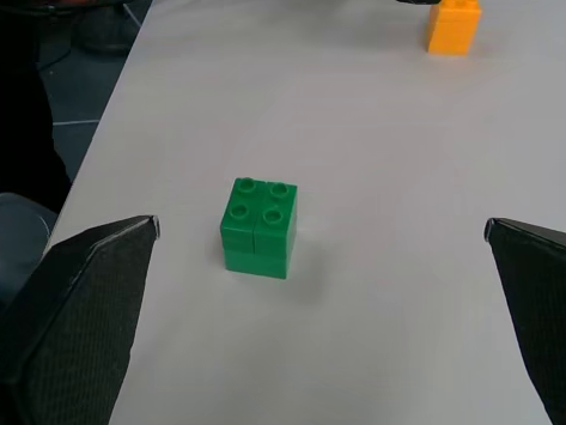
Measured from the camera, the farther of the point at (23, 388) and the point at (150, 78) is the point at (150, 78).
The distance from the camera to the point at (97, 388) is 2.9 inches.
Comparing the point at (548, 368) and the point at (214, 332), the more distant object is the point at (214, 332).
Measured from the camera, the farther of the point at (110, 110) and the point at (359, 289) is the point at (110, 110).
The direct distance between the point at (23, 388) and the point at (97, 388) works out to 0.8 inches.
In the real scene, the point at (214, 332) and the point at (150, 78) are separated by 7.9 inches, point to point.
